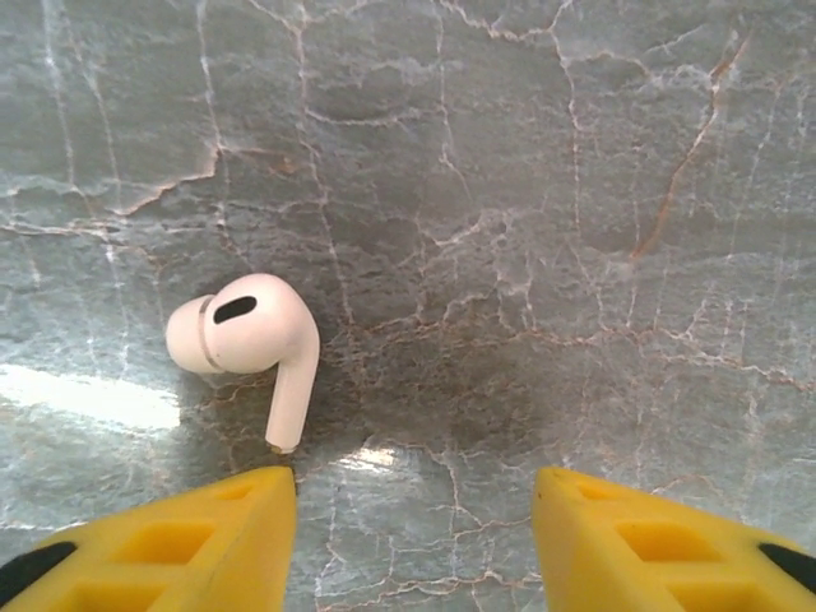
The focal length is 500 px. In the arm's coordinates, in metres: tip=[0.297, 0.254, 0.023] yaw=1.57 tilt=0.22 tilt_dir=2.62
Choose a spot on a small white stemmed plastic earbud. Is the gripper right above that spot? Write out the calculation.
Small white stemmed plastic earbud: pixel (247, 328)
Spot straight below the gripper: (411, 467)
Offset right in the picture ~ -0.026 m
Offset up in the picture ~ 0.034 m
Picture right, in the arm's axes = (cos(yaw), sin(yaw)) = (cos(1.57), sin(1.57)) = (0.001, 1.000)
Picture up, in the arm's axes = (-sin(yaw), cos(yaw)) = (-1.000, 0.001)
Move = offset right * picture right + offset up * picture up = -0.026 * (0.001, 1.000) + 0.034 * (-1.000, 0.001) = (-0.034, -0.026) m
Goal = tip + move = (0.297, 0.254) + (-0.034, -0.026) = (0.263, 0.228) m
Distance to move = sqrt((-0.034)**2 + (-0.026)**2) = 0.043 m
Lined up (within 0.02 m)? 0.043 >= 0.02, so no
